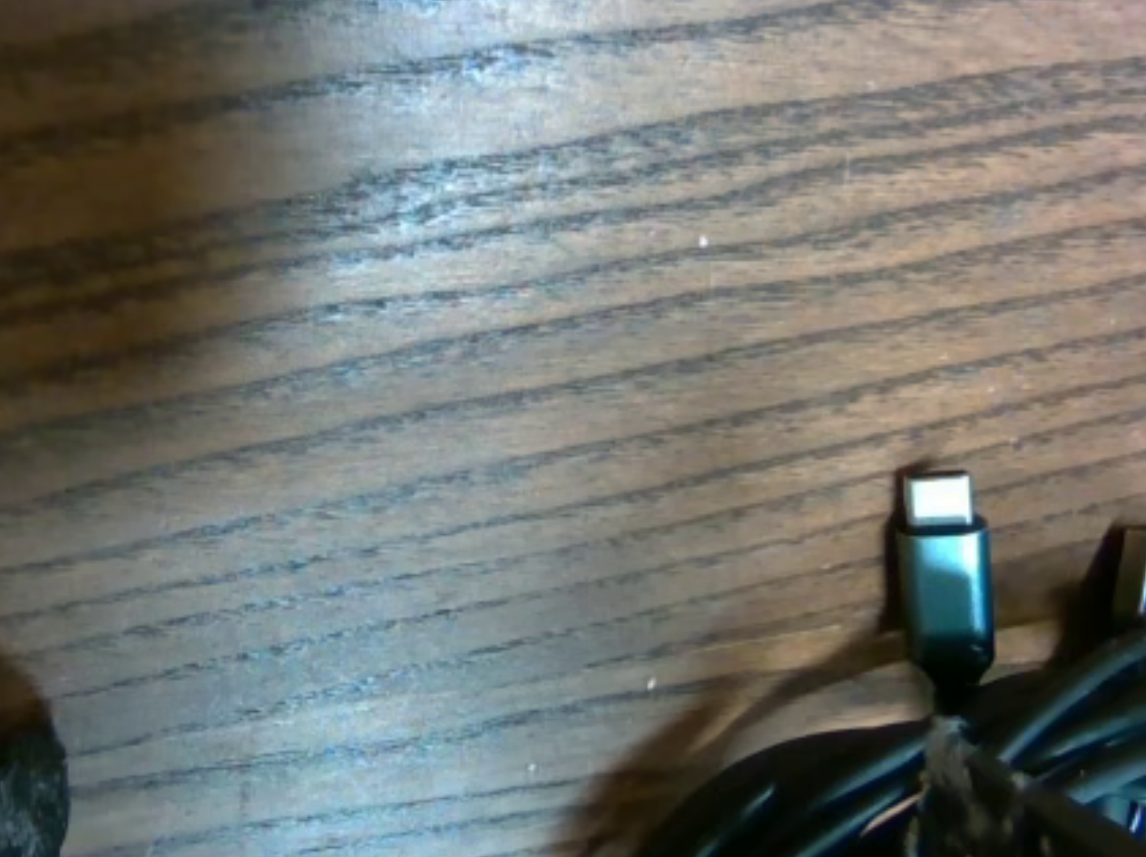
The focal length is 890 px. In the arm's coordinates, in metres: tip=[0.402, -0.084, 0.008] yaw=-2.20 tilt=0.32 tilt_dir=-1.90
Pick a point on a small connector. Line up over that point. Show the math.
Small connector: at (940, 537)
Going straight down, the gripper lands at: (456, 694)
Offset right in the image ≈ 0.067 m
Offset up in the image ≈ 0.015 m
Image right, in the arm's axes = (cos(yaw), sin(yaw)) = (cos(-2.20), sin(-2.20)) = (-0.589, -0.808)
Image up, in the arm's axes = (-sin(yaw), cos(yaw)) = (0.808, -0.589)
Move = offset right × image right + offset up × image up = 0.067 × (-0.589, -0.808) + 0.015 × (0.808, -0.589) = (-0.027, -0.063) m
Target = tip + move = (0.402, -0.084) + (-0.027, -0.063) = (0.375, -0.147) m
Distance to move = √((-0.027)² + (-0.063)²) = 0.069 m
Lined up to begin with (within 0.02 m)? 0.069 ≥ 0.02, so no
